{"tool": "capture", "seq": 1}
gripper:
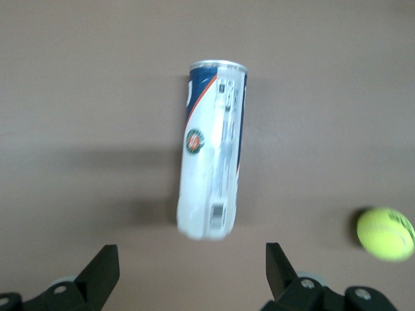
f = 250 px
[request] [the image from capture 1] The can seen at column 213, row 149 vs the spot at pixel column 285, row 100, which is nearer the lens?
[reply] The can seen at column 213, row 149 sits closer.
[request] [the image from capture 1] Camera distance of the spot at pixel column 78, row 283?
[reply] I'd estimate 0.113 metres.
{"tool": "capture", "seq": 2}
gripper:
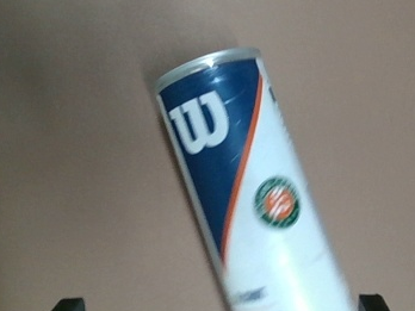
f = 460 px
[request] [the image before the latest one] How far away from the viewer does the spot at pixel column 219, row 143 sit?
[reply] It's 0.289 metres away.
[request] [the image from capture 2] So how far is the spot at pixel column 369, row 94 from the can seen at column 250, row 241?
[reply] Looks like 0.160 metres.
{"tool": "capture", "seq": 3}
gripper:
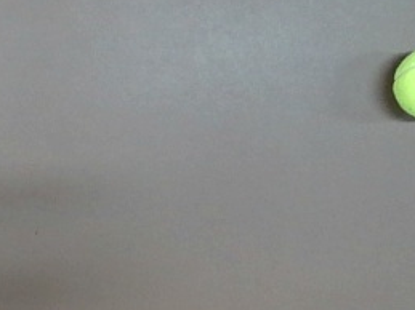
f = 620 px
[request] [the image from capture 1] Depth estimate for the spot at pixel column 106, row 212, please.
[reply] Around 0.356 metres.
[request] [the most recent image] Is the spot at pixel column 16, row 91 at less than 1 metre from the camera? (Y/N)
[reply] Y
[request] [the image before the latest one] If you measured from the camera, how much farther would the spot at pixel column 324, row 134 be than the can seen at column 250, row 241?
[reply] My estimate is 0.076 metres.
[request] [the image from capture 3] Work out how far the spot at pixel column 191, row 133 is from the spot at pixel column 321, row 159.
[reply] It's about 0.130 metres.
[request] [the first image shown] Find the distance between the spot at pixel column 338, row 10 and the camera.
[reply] 0.357 metres from the camera.
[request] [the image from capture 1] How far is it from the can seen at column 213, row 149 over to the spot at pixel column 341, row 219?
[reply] Just about 0.234 metres.
